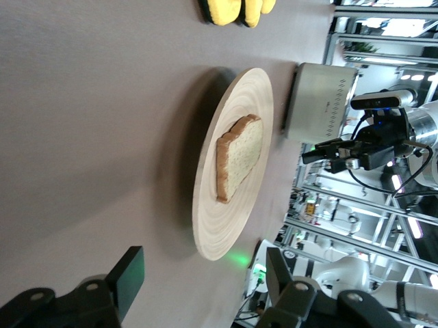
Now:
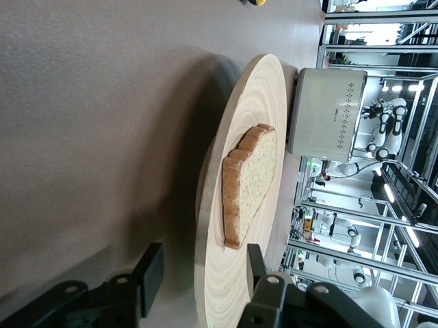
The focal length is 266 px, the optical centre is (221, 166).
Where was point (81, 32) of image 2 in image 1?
[142, 71]
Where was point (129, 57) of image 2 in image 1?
[162, 79]
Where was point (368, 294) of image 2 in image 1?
[345, 265]
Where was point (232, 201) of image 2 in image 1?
[222, 168]
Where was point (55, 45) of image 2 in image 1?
[131, 80]
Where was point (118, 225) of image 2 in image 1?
[151, 172]
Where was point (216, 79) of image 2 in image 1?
[217, 83]
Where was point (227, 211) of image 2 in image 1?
[219, 175]
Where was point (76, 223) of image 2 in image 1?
[133, 166]
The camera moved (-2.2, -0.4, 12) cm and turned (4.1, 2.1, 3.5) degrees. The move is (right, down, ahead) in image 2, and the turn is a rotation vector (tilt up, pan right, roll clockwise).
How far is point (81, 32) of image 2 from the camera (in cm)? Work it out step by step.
Same point in image 1: (142, 71)
Lens distortion: small
Without the rotation = (142, 71) rotated by (-4.1, -2.1, -3.5) degrees = (128, 96)
Disparity in y = 96 - 32 = 64 px
Pixels from centre = 96 - 166 = -70 px
Depth = (focal length * move down - pixels from centre * move ahead) / disparity = (266 * (-0.4) - (-70) * 12) / 64 = (-106.4 - (-840)) / 64 = 733.6 / 64 = 11.5 cm
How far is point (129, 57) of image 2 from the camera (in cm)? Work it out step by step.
Same point in image 1: (162, 79)
Lens distortion: small
Without the rotation = (162, 79) rotated by (-4.1, -2.1, -3.5) degrees = (148, 103)
Disparity in y = 103 - 57 = 46 px
Pixels from centre = 103 - 166 = -63 px
Depth = (focal length * move down - pixels from centre * move ahead) / disparity = (266 * (-0.4) - (-63) * 12) / 46 = (-106.4 - (-756)) / 46 = 649.6 / 46 = 14.1 cm
